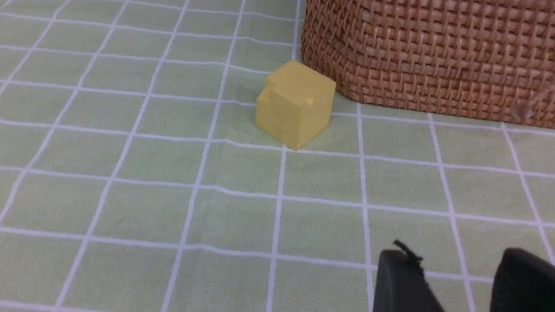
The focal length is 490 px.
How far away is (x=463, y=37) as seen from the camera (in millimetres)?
296

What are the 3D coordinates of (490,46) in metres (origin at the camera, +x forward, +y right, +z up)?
(0.297, 0.128, 0.066)

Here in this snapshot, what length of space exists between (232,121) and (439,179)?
134mm

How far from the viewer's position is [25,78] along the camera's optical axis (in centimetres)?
33.3

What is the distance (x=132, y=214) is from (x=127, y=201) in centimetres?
1.0

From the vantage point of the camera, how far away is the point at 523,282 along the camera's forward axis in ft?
0.345

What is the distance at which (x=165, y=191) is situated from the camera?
27.1 cm

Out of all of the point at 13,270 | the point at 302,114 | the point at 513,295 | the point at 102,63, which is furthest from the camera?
the point at 102,63

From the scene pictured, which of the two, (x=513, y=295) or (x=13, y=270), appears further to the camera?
(x=13, y=270)

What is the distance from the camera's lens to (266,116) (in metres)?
0.301

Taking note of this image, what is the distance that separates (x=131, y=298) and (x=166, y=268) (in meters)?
0.021

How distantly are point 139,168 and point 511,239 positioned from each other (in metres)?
0.212

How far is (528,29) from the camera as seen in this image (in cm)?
28.8

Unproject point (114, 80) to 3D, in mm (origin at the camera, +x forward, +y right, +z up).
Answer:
(339, -114, 53)

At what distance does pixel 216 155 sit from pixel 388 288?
0.208 meters

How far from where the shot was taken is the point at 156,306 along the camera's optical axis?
22.2 centimetres

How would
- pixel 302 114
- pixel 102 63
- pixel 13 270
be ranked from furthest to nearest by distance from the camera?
pixel 102 63
pixel 302 114
pixel 13 270

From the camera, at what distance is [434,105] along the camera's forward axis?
1.085ft

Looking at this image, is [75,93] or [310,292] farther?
[75,93]

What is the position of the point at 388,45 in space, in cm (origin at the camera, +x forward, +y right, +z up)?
(30.6, 6.9, 6.9)

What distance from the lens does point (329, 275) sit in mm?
242

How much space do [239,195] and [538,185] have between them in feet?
0.592

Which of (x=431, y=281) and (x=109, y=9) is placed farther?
(x=109, y=9)
